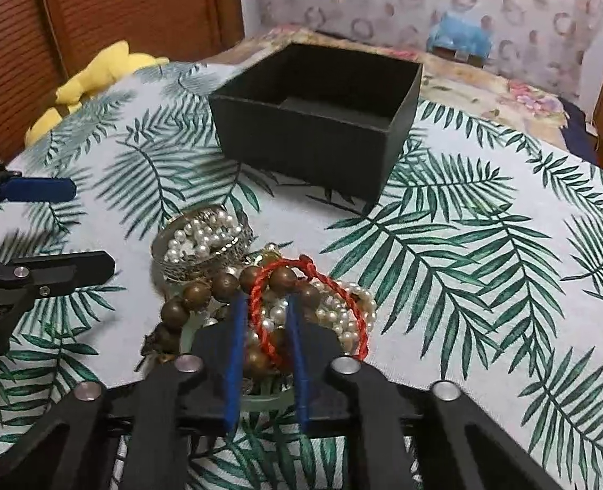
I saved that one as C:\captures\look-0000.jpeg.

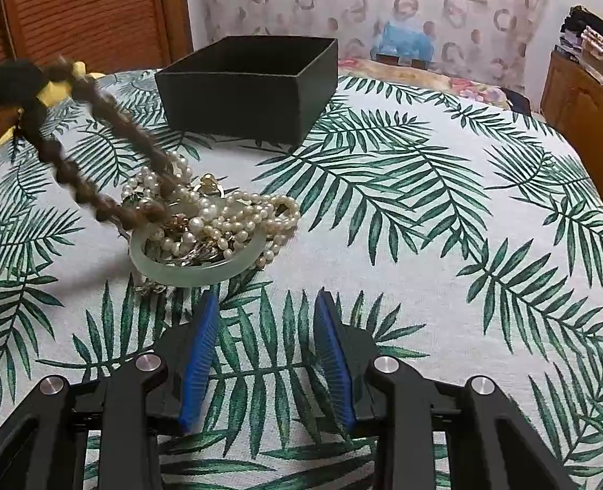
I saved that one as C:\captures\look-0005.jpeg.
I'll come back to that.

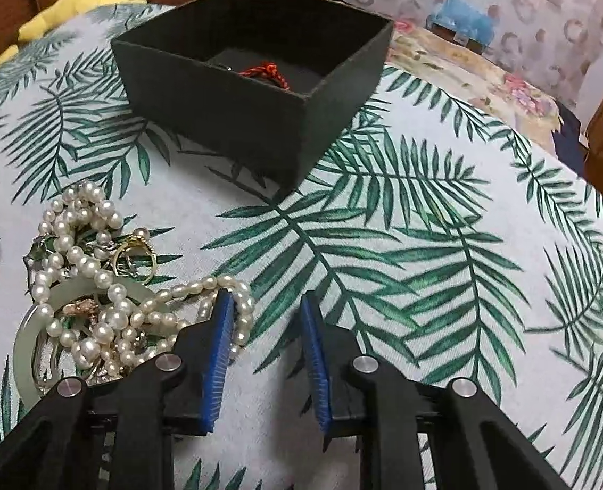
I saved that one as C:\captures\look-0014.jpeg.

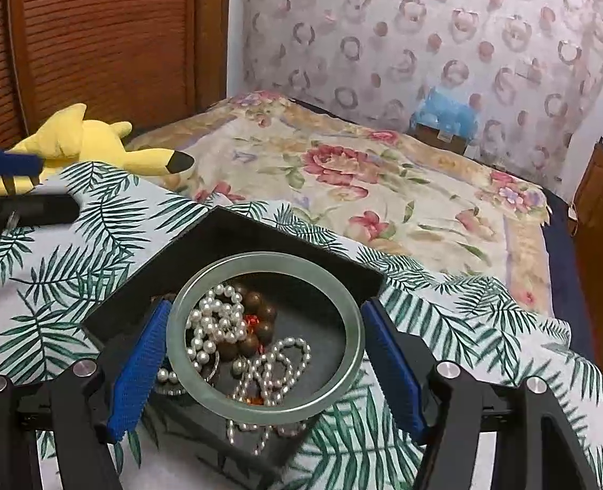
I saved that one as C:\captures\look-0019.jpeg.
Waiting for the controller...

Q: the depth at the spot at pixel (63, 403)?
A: It's about 55mm away.
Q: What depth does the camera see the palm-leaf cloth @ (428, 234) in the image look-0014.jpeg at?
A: Maybe 159mm.
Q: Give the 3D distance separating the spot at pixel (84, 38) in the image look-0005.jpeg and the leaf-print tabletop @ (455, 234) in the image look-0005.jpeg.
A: Roughly 1226mm in a straight line.
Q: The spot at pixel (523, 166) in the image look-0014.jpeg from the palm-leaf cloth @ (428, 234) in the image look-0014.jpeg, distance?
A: Close to 123mm.
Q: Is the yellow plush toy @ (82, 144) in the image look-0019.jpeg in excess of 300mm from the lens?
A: Yes
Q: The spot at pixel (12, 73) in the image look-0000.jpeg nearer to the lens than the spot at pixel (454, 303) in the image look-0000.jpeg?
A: No
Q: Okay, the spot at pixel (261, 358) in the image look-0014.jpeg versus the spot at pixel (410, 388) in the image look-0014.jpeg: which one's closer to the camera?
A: The spot at pixel (410, 388) in the image look-0014.jpeg.
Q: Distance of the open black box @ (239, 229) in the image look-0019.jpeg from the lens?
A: The open black box @ (239, 229) in the image look-0019.jpeg sits about 224mm away.
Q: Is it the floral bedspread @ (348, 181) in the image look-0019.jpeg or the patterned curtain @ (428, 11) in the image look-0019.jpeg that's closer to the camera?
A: Going with the floral bedspread.
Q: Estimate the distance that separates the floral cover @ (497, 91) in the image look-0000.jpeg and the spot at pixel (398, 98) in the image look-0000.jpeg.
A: 1068mm
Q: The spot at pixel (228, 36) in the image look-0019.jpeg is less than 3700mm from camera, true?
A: Yes
